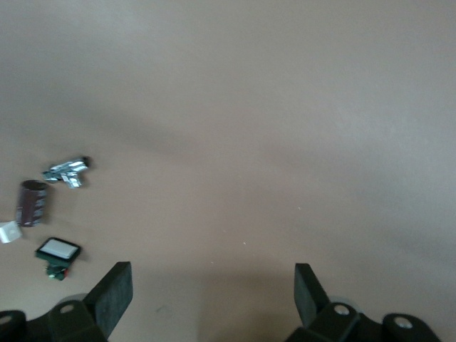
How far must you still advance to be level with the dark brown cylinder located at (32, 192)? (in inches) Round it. 8 inches
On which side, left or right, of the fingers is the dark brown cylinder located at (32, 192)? left
